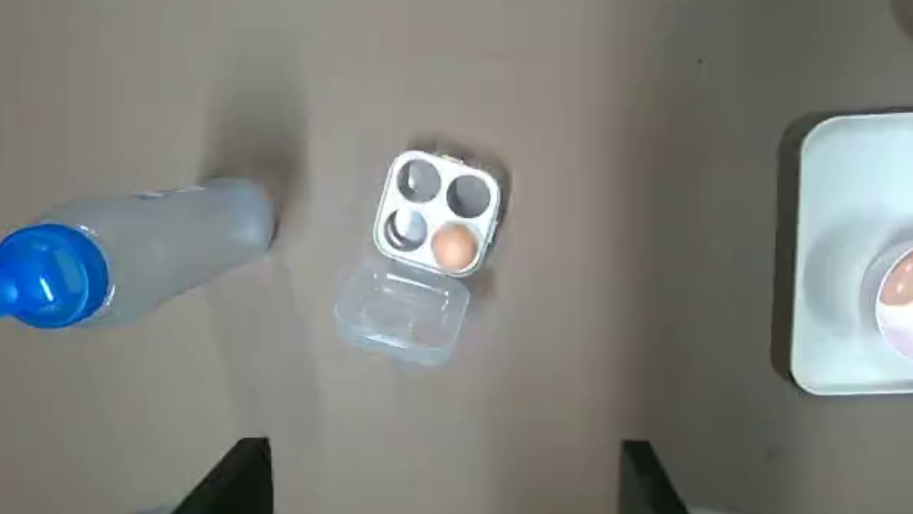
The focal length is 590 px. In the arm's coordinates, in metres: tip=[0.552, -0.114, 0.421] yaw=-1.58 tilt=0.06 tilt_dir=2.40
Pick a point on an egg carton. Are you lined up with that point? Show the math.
Egg carton: pixel (433, 191)
Where the gripper would land: (496, 236)
Offset right in the picture ~ -0.057 m
Offset up in the picture ~ 0.044 m
Picture right, in the arm's axes = (cos(yaw), sin(yaw)) = (cos(-1.58), sin(-1.58)) = (-0.009, -1.000)
Picture up, in the arm's axes = (-sin(yaw), cos(yaw)) = (1.000, -0.009)
Move = offset right * picture right + offset up * picture up = -0.057 * (-0.009, -1.000) + 0.044 * (1.000, -0.009) = (0.045, 0.057) m
Target = tip + move = (0.552, -0.114) + (0.045, 0.057) = (0.597, -0.057) m
Length of the move = sqrt(0.045**2 + 0.057**2) = 0.073 m
Lined up (within 0.02 m)? 0.073 >= 0.02, so no
